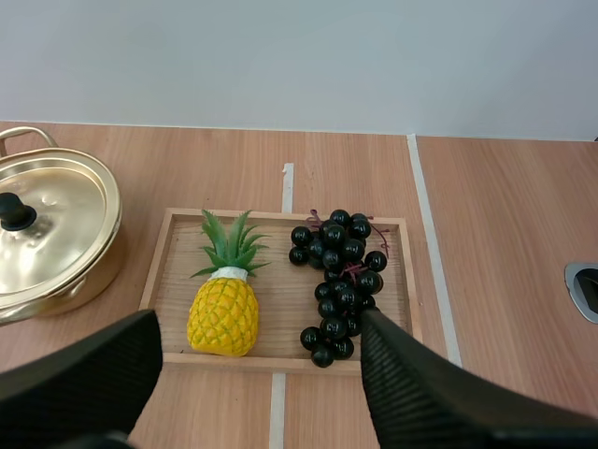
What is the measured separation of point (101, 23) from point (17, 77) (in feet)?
0.482

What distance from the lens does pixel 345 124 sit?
47.9cm

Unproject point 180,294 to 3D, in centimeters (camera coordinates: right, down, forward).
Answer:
(-12.1, 6.5, 35.7)

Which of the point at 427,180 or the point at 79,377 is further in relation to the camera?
the point at 427,180

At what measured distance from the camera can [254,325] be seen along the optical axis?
30.7cm

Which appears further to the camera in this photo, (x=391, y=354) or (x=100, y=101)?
(x=100, y=101)

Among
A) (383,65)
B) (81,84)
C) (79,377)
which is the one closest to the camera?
(79,377)

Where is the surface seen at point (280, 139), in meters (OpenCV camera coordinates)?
(-0.030, -0.117, 0.480)

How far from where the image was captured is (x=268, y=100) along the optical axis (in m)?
0.449

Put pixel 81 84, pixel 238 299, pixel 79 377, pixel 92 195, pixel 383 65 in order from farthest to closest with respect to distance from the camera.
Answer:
pixel 81 84 > pixel 383 65 > pixel 92 195 > pixel 238 299 > pixel 79 377

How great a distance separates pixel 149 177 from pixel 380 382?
420mm

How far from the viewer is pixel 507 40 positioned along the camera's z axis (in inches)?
14.77

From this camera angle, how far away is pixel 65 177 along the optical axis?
350mm

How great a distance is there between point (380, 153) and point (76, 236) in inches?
13.93

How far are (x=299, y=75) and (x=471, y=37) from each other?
0.609 feet

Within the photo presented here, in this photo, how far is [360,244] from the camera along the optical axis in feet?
1.059

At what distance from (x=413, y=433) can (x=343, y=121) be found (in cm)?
44.1

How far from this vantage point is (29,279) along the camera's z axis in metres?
0.294

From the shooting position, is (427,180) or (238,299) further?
(427,180)

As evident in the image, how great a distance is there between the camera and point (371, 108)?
1.494ft

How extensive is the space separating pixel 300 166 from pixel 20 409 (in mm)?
412

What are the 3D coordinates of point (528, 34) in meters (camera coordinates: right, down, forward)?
(0.231, -0.199, 0.369)

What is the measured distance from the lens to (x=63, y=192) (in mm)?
339
